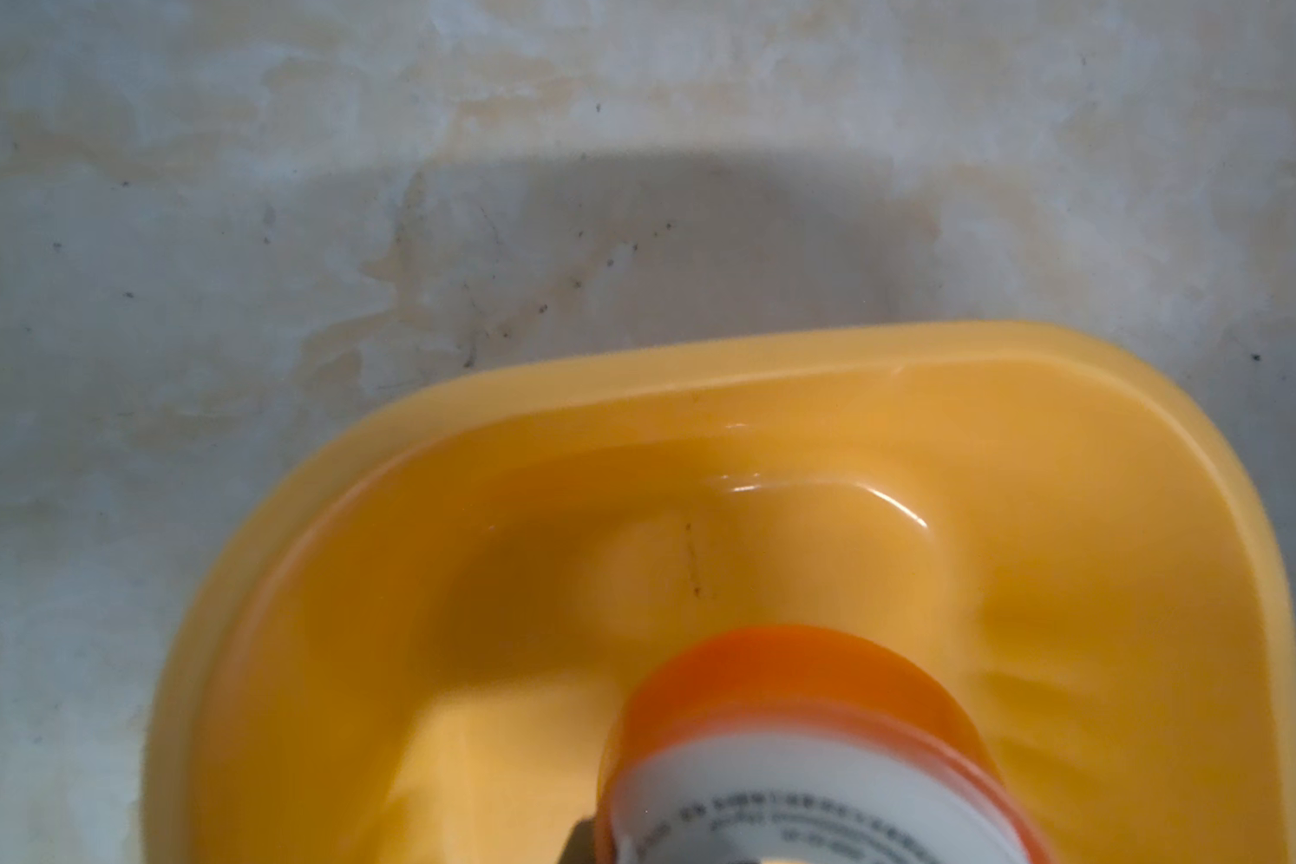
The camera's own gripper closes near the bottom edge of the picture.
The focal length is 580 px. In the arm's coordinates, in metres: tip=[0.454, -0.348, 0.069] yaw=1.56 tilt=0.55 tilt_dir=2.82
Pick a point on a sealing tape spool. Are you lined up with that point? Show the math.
Sealing tape spool: pixel (850, 807)
Going straight down, the gripper lands at: (668, 847)
Offset right in the image ≈ 0.018 m
Offset up in the image ≈ 0.015 m
Image right, in the arm's axes = (cos(yaw), sin(yaw)) = (cos(1.56), sin(1.56)) = (0.011, 1.000)
Image up, in the arm's axes = (-sin(yaw), cos(yaw)) = (-1.000, 0.011)
Move = offset right × image right + offset up × image up = 0.018 × (0.011, 1.000) + 0.015 × (-1.000, 0.011) = (-0.015, 0.018) m
New position = tip + move = (0.454, -0.348) + (-0.015, 0.018) = (0.439, -0.330) m
Length of the move = √((-0.015)² + 0.018²) = 0.023 m
Lined up (within 0.02 m)? 0.023 ≥ 0.02, so no
